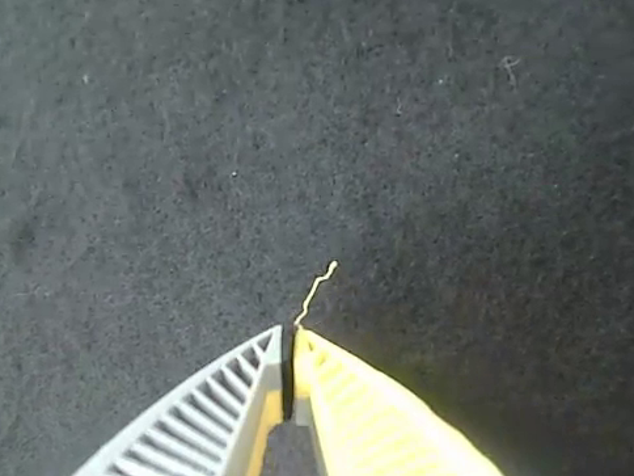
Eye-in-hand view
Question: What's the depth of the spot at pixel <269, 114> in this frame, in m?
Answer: 0.148 m

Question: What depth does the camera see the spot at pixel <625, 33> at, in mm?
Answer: 124 mm

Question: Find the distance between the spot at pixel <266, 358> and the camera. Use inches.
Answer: 4.5 in

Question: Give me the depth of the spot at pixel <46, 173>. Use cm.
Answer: 16.8 cm

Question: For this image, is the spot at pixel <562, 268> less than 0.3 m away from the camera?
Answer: yes

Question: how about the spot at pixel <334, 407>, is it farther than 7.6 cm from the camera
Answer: yes

